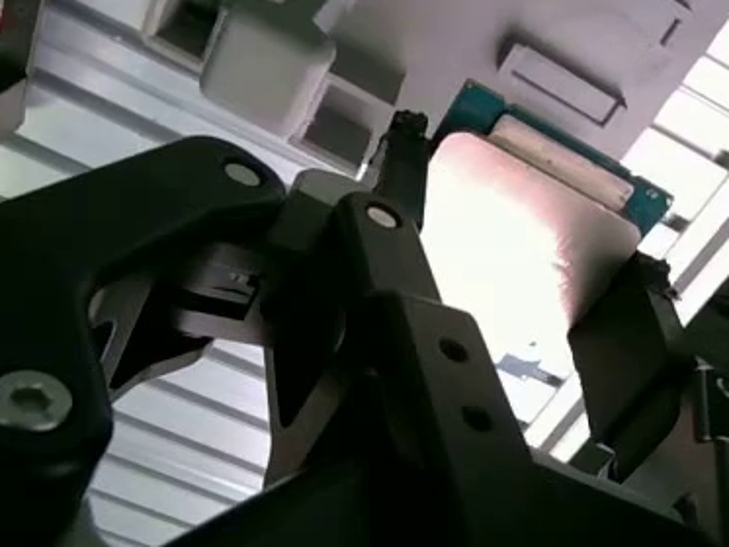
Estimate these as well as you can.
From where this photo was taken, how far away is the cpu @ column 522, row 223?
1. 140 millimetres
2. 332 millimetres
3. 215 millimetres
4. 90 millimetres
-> 1.
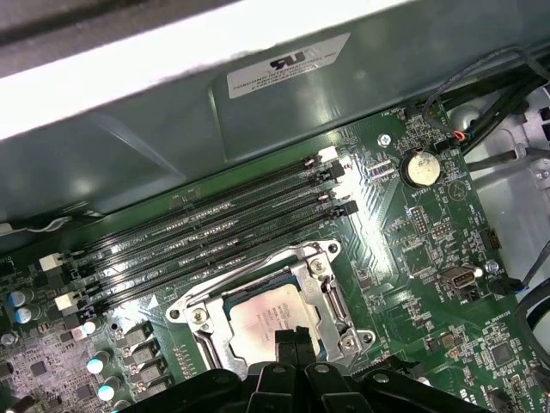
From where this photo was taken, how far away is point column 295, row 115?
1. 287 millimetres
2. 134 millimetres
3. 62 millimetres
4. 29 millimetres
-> 2.
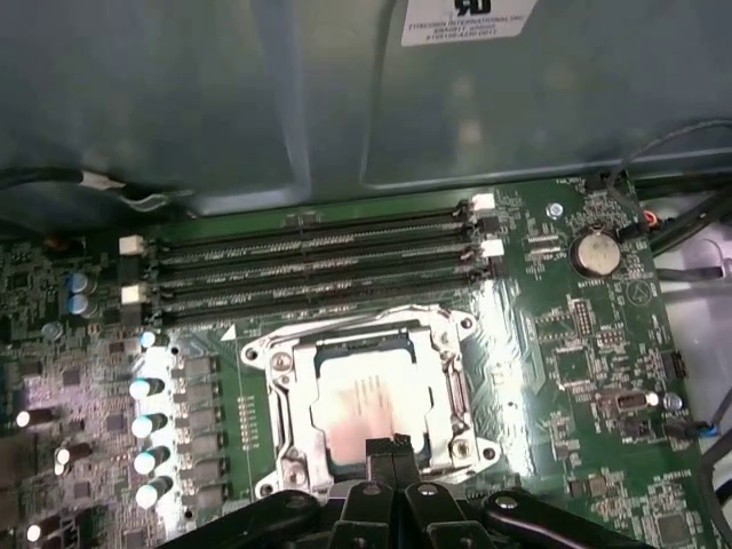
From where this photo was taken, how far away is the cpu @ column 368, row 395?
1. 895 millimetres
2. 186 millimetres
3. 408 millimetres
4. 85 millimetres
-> 2.
